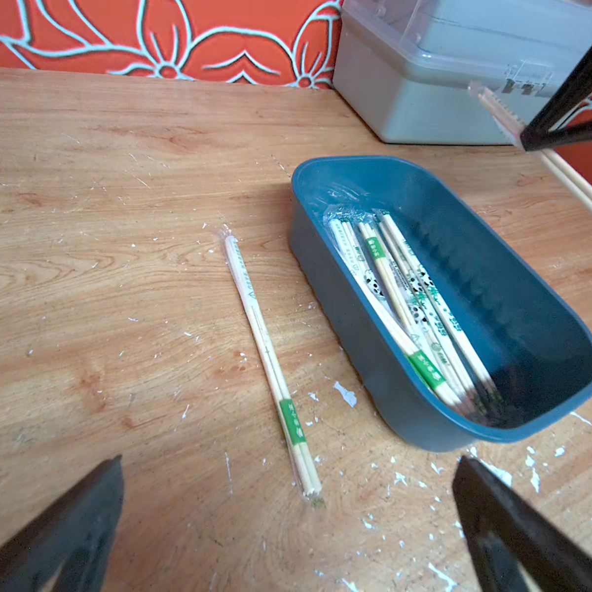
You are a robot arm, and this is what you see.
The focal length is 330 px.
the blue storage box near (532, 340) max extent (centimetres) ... 25.0
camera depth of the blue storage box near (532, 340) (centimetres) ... 26.8
